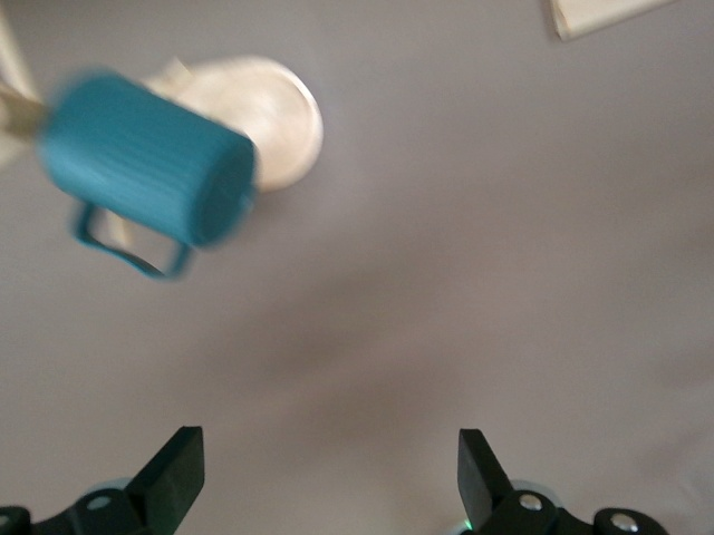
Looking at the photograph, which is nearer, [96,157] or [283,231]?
[96,157]

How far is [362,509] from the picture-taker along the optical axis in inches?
24.64

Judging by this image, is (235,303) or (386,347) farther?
(386,347)

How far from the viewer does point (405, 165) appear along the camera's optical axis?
0.53 metres

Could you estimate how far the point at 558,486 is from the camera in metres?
0.68

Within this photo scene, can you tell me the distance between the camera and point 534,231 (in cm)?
57.7

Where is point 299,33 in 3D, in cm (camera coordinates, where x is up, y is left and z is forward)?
(26.5, 6.8, 47.8)

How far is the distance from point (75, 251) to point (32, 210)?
0.06m

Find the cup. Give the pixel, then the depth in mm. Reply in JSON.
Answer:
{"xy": [146, 172], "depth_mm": 236}

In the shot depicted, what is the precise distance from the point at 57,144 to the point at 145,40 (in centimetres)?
28.6

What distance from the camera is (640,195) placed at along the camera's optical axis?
1.943 feet

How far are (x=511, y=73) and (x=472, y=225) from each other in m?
0.19

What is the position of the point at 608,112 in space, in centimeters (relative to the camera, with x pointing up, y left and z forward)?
(20.9, -32.3, 55.8)

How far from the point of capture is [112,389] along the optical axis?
52.8 cm

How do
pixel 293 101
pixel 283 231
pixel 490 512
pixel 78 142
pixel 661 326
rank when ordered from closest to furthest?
pixel 490 512 → pixel 78 142 → pixel 293 101 → pixel 283 231 → pixel 661 326

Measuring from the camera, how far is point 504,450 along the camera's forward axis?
645 millimetres

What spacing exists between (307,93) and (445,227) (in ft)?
0.77

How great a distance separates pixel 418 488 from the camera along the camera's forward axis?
63.5 centimetres
